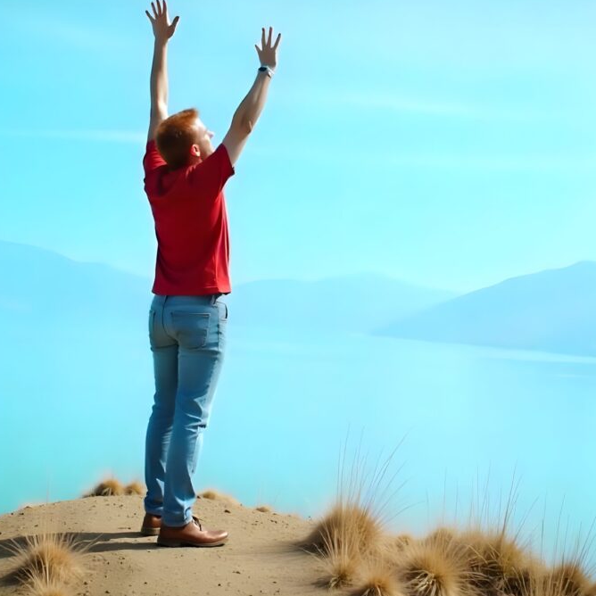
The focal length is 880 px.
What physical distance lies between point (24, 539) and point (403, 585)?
2.20 meters

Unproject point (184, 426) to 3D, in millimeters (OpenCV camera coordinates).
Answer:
(-578, 655, 4478)

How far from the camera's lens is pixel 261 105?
4375 millimetres

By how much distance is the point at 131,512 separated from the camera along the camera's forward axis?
5623mm

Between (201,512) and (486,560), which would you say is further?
(201,512)

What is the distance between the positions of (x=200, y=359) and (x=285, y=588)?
1199mm

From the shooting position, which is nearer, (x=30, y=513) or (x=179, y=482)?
(x=179, y=482)

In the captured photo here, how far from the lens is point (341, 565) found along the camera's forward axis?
440 centimetres

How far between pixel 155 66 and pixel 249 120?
104 cm

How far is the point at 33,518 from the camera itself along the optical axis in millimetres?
5583

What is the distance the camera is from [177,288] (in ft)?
14.8

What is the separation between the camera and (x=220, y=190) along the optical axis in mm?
4391

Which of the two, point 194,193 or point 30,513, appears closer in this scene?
point 194,193

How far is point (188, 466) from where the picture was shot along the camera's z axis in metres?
4.51

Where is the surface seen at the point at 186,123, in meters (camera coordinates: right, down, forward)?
(-0.57, -0.89, 4.49)

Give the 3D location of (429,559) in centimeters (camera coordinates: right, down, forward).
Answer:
(66, 132, 445)

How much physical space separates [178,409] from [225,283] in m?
0.69

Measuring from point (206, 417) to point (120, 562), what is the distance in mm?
836

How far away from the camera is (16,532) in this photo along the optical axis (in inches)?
207

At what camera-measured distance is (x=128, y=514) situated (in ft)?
18.3

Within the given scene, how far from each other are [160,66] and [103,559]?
8.94ft
